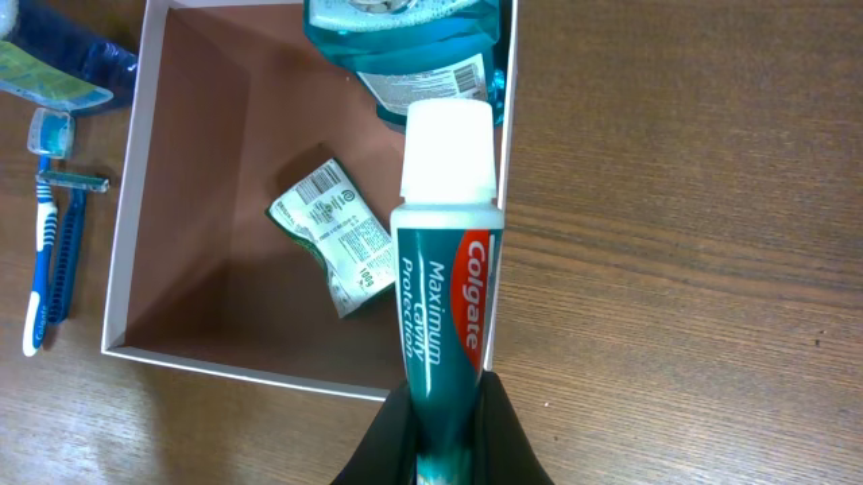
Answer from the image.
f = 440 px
Q: If a sonar at the camera pinged, whose echo would come back first, the teal bottle @ x=414, y=45 or the cap @ x=448, y=170? Format: JSON
A: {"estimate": "the cap"}
Q: In a depth map where nearer surfaces are rendered brighter, which of the cap @ x=448, y=170 or the teal bottle @ x=414, y=45 would appear darker? Format: JSON
A: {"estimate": "the teal bottle"}
